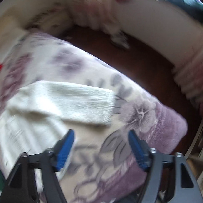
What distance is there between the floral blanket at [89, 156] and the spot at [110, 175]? Somewhere around 74 millimetres.
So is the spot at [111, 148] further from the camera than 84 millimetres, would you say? yes
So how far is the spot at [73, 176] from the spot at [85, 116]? Roughly 167 millimetres in a straight line.
